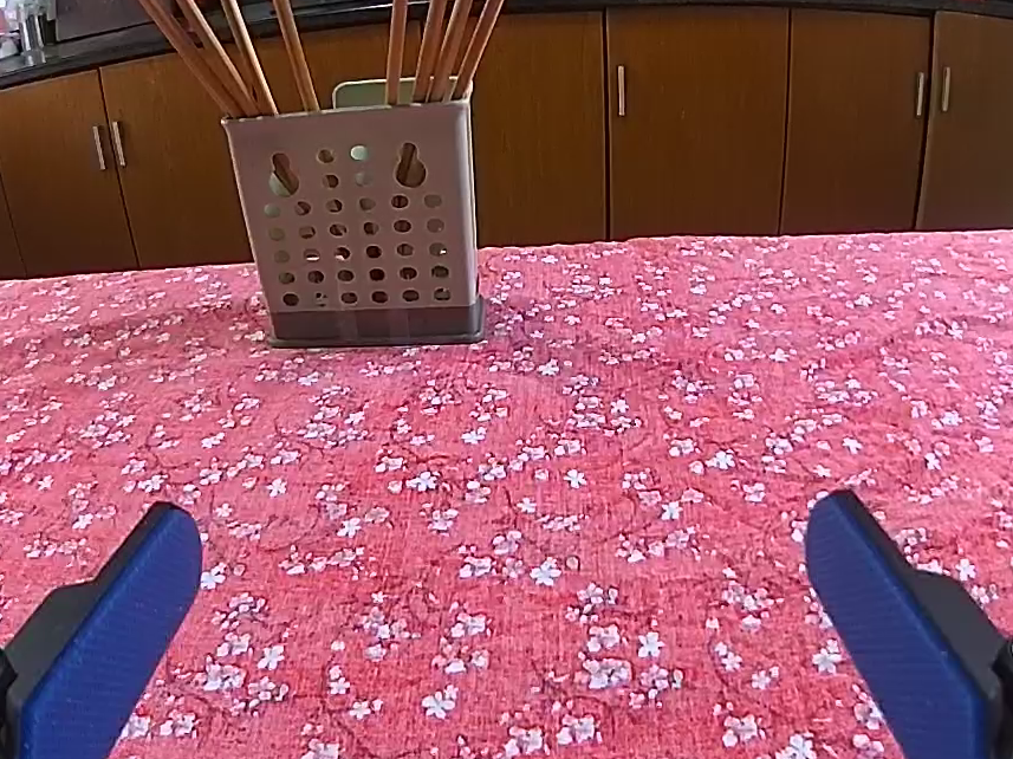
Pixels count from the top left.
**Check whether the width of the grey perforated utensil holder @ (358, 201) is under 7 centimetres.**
no

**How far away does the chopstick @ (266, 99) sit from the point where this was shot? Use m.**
about 0.357 metres

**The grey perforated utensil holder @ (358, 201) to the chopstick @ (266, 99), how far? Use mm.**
about 74 millimetres

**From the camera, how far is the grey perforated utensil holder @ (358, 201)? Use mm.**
about 386 millimetres

